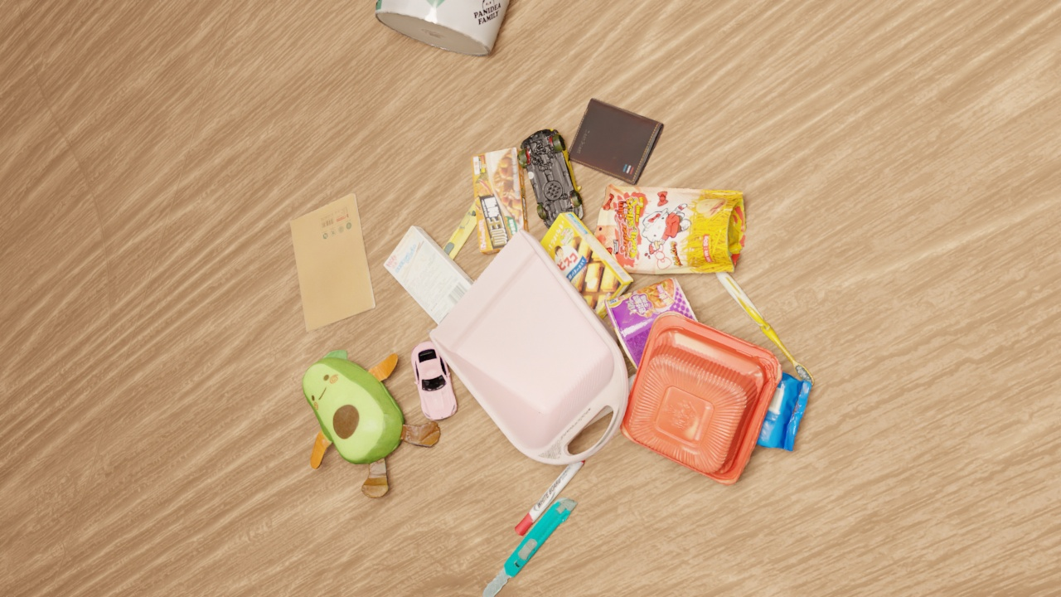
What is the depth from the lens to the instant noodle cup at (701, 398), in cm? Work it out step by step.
Edge pixels: (724, 332), (672, 460)
Actual size parallel to the image plane ≈ 16.4 cm
Apparent size = √((724 - 672)² + (460 - 332)²) = 138 px
Focal length ≈ 760 px
Depth = focal length × actual size / apparent size = 760 × 16.4 / 138 = 90.3 cm
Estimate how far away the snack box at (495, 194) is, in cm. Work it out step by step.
Edge pixels: (492, 151), (501, 248)
Actual size parallel to the image plane ≈ 14.9 cm
Apparent size = √((501 - 492)² + (248 - 151)²) = 97 px
Depth = focal length × actual size / apparent size = 760 × 14.9 / 97 = 116.7 cm
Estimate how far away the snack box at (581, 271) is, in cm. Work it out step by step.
Edge pixels: (554, 220), (620, 295)
Actual size parallel to the image plane ≈ 14.0 cm
Apparent size = √((620 - 554)² + (295 - 220)²) = 100 px
Depth = focal length × actual size / apparent size = 760 × 14.0 / 100 = 106.4 cm
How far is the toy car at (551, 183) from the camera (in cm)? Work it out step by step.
Edge pixels: (550, 129), (578, 218)
Actual size parallel to the image plane ≈ 13.6 cm
Apparent size = √((578 - 550)² + (218 - 129)²) = 93 px
Depth = focal length × actual size / apparent size = 760 × 13.6 / 93 = 111.1 cm
